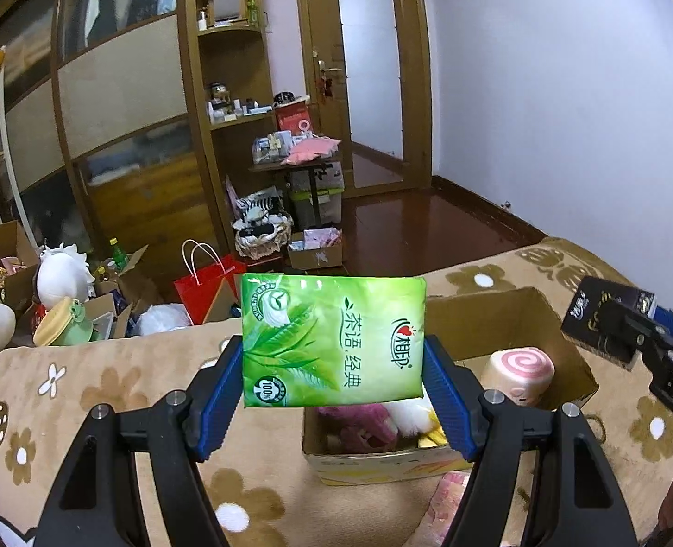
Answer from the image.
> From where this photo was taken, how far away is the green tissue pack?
10.2 cm
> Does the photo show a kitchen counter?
no
